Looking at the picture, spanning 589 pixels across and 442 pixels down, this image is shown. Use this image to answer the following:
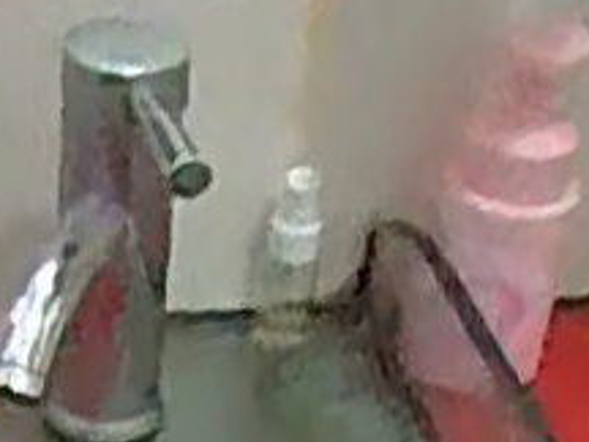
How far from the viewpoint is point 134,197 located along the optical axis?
722mm

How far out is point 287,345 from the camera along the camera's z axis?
34.83 inches

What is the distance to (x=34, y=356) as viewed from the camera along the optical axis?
2.231ft

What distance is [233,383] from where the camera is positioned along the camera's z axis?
884 mm

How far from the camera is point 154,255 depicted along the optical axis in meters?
0.76

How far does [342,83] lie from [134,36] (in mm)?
147

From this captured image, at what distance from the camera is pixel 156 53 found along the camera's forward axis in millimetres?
735

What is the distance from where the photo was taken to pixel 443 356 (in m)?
0.84

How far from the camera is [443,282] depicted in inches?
32.90

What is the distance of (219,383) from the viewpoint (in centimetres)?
88.3

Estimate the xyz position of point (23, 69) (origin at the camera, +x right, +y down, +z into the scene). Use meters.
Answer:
(-0.132, -0.074, 0.912)

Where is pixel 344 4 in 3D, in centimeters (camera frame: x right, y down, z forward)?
(2.2, -9.6, 84.8)

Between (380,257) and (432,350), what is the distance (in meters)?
0.06

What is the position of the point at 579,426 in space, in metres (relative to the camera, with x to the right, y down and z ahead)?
(0.135, 0.098, 0.910)
